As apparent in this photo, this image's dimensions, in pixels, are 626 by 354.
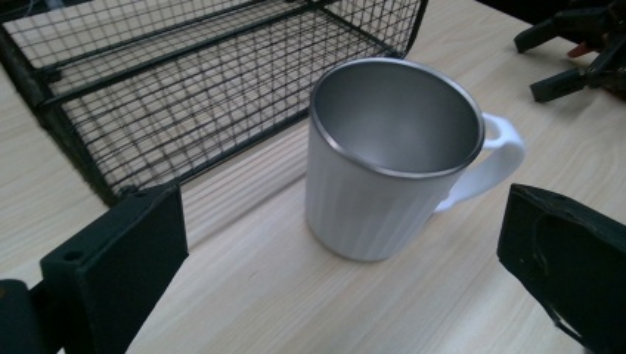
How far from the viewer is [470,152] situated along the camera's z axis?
0.489 feet

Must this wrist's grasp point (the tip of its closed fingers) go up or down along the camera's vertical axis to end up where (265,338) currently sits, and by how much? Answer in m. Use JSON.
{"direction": "down", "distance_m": 0.084}

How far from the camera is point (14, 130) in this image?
265mm

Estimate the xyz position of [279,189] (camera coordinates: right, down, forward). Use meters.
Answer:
(-0.025, 0.009, 0.244)

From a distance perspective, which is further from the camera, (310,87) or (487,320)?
(310,87)

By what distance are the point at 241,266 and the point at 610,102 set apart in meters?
0.42

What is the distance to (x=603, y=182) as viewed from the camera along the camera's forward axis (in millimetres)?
272

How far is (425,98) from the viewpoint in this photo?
0.19m

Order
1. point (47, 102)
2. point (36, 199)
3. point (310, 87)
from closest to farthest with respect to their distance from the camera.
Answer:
point (47, 102), point (36, 199), point (310, 87)

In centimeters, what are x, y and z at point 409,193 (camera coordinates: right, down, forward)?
(4.3, 0.7, 14.3)

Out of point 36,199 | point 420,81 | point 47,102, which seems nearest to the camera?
point 47,102

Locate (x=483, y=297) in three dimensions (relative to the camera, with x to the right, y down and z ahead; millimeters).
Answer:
(108, 76, 202)

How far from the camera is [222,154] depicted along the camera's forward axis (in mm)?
256

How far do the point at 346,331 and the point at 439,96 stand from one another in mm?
146

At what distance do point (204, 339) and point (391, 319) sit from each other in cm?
10.9

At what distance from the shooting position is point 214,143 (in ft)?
0.88

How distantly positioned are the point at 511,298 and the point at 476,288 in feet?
0.07

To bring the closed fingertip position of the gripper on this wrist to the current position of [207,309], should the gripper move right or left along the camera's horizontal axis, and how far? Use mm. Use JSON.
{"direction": "left", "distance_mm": 72}

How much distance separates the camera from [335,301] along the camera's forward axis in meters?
0.20

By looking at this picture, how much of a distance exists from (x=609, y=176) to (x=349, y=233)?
0.26m

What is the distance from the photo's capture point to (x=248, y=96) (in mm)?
307

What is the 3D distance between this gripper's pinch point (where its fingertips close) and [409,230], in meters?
0.08

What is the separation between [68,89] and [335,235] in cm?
29.2

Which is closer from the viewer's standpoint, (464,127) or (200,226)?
(464,127)

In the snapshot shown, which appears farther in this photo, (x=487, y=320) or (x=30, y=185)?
(x=30, y=185)

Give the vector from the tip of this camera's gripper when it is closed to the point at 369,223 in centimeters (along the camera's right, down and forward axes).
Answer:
(2.0, 1.7, 5.4)

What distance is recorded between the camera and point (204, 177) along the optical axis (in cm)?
24.6
